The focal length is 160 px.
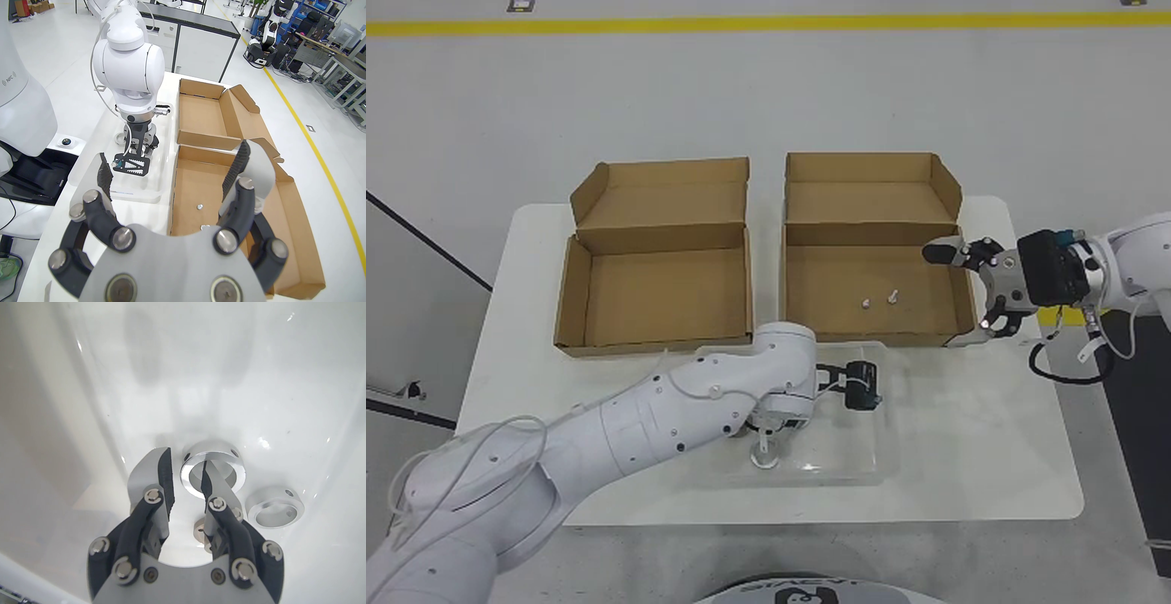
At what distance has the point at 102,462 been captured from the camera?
0.146m

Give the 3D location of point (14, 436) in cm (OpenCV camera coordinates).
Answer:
(-10.1, -1.0, 9.0)

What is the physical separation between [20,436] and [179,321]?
4.52 inches

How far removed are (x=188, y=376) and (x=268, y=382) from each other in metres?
0.049

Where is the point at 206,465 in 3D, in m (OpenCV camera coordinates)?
(0.018, 0.010, 0.120)

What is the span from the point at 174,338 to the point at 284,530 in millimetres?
210

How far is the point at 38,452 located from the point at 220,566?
5.14 inches

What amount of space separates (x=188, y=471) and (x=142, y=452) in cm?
4.3

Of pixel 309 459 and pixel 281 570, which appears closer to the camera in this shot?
pixel 281 570

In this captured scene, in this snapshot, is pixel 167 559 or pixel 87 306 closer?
pixel 87 306

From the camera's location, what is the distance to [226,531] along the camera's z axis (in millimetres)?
71

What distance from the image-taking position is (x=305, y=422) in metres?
0.105

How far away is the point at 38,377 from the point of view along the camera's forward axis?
0.105 metres

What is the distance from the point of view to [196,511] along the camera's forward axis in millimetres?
171

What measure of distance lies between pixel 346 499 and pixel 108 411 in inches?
8.72

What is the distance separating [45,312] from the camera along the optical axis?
8.8 cm

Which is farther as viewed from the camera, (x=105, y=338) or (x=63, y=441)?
(x=63, y=441)

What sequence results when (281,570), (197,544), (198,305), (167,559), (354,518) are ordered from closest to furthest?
(281,570) → (198,305) → (354,518) → (197,544) → (167,559)

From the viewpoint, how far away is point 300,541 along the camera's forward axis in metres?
0.179

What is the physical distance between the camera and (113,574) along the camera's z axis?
54 millimetres

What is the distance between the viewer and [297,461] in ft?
0.399

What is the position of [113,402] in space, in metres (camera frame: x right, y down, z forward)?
(-0.049, -0.036, 0.115)

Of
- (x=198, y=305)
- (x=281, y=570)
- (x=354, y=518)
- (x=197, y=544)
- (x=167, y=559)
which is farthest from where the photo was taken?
(x=167, y=559)
